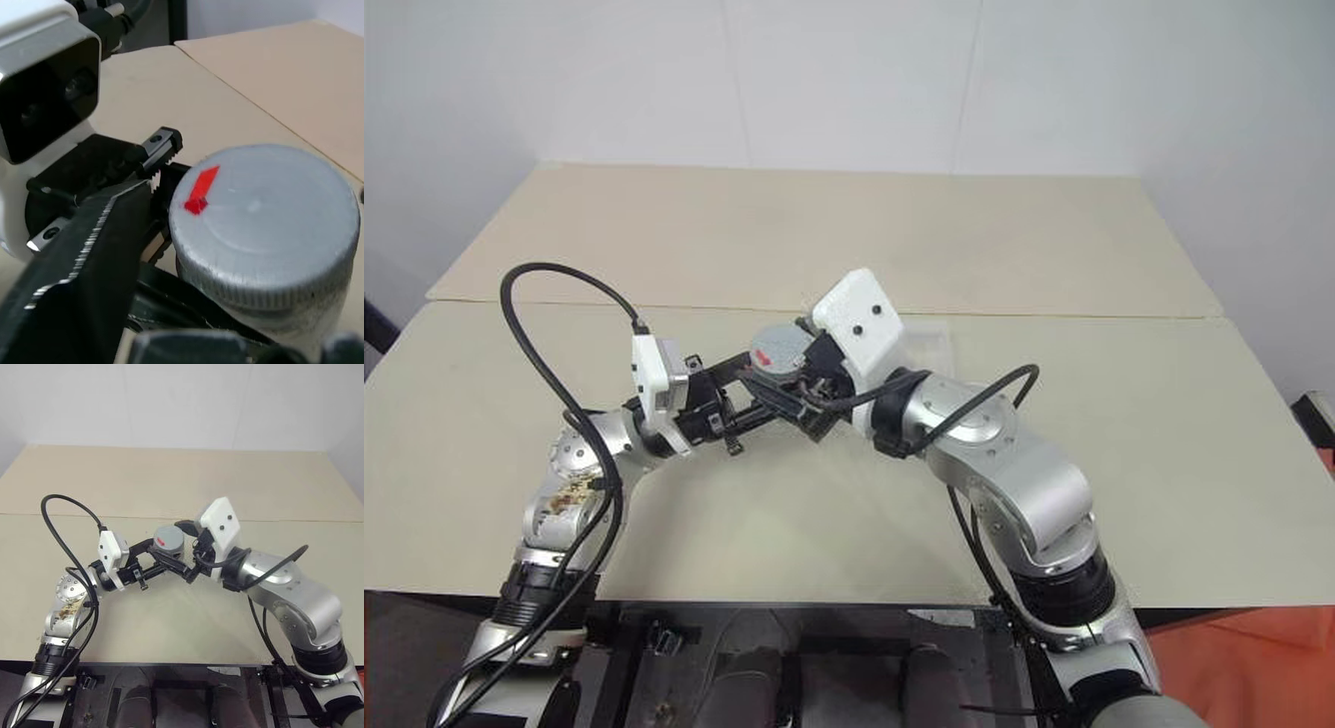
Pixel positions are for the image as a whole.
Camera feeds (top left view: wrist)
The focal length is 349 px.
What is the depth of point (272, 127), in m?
0.43
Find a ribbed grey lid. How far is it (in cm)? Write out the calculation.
Location: (261, 221)
Opposite edges: (170, 231), (359, 222)
Apparent span = √((359 − 170)² + (231 − 222)²) = 189 px
Physical span ≈ 4.9 cm
Distance = focal length × physical span ÷ apparent span = 349 × 4.9 ÷ 189 = 9.0 cm
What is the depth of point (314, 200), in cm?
9.1
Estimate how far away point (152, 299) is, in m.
0.10
